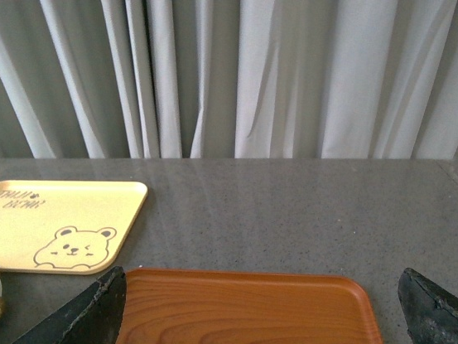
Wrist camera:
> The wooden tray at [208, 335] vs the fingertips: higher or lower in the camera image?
Lower
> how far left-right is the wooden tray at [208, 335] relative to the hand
3.7 centimetres to the left
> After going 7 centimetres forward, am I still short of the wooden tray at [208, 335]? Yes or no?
Yes
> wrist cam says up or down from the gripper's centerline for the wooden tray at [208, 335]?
Down
